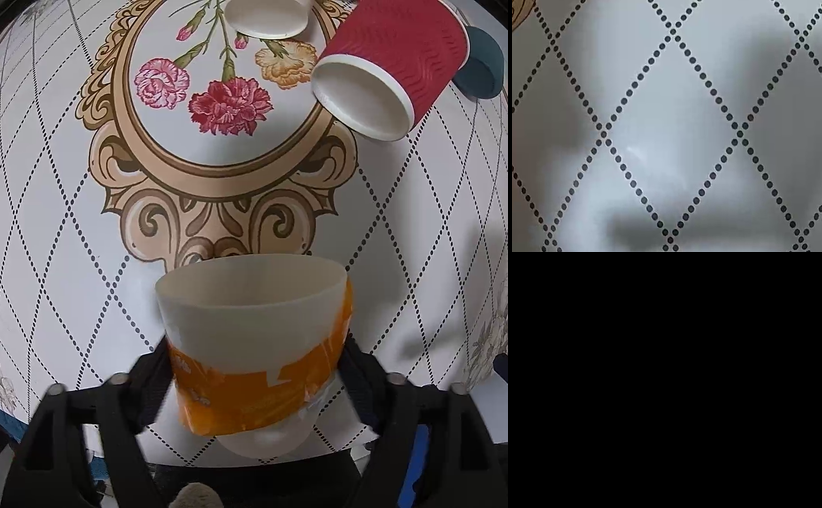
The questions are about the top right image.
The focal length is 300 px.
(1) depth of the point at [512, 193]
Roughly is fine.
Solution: It's about 0.16 m away.
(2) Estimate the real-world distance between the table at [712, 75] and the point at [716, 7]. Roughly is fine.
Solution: It's about 0.04 m.
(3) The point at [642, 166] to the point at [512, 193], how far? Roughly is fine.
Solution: Estimated: 0.08 m.
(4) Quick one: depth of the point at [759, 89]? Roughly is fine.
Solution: Its depth is about 0.15 m.
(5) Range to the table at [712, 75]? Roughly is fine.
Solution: Maybe 0.15 m.
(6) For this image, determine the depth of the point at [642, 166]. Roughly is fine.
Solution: Looks like 0.15 m.
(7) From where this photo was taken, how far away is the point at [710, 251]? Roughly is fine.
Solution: Looks like 0.14 m.
